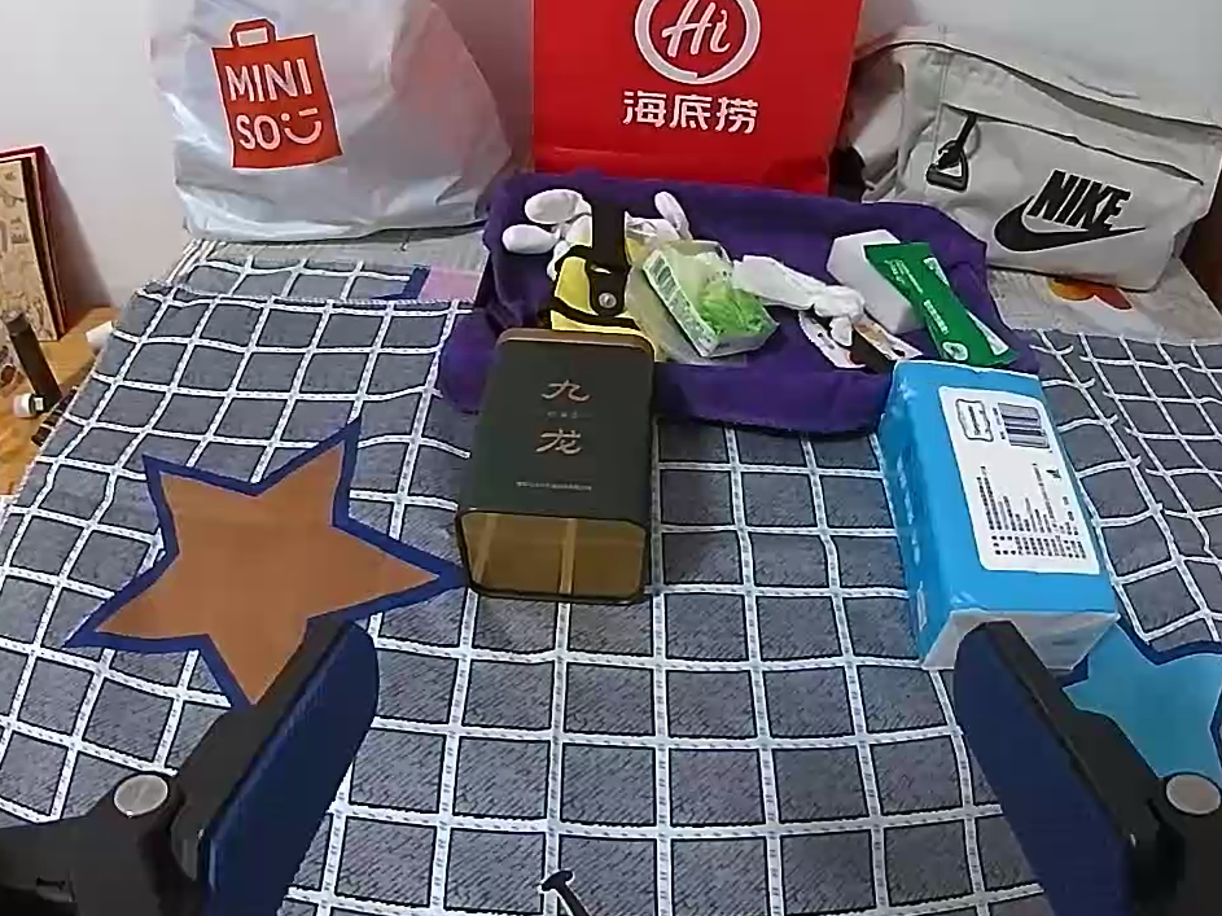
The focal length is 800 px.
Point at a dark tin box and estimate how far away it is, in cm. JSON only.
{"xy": [564, 465], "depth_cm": 33.2}
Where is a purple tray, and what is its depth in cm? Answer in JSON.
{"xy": [701, 394], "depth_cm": 42.5}
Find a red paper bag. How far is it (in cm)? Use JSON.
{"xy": [697, 18], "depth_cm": 49.8}
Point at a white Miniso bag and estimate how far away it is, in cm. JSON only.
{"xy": [288, 30], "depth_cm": 40.2}
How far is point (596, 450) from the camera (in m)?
0.341
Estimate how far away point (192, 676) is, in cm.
29.6
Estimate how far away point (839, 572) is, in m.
0.381
